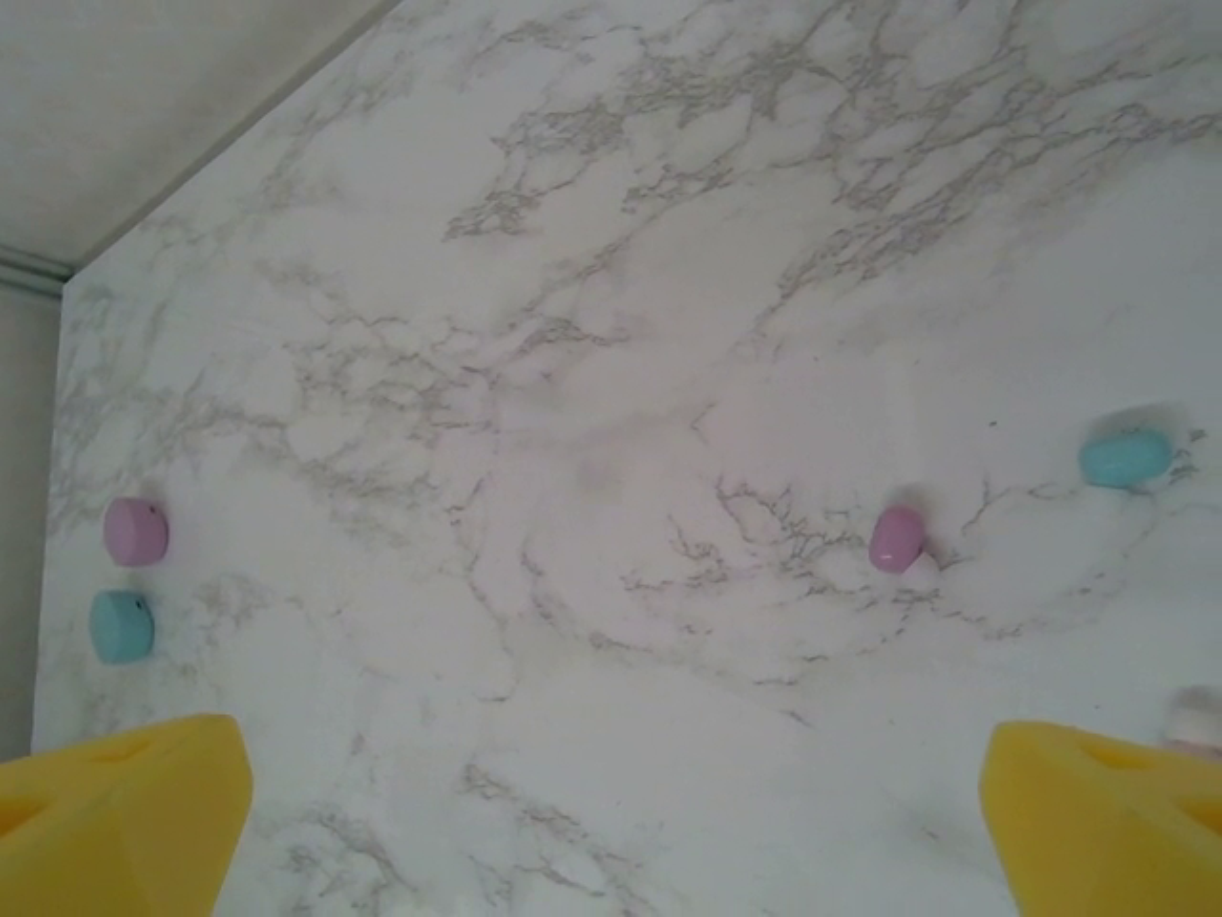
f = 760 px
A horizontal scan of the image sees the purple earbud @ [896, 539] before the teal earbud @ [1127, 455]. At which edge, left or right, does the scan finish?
right
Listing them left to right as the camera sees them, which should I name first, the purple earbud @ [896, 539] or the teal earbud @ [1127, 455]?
the purple earbud
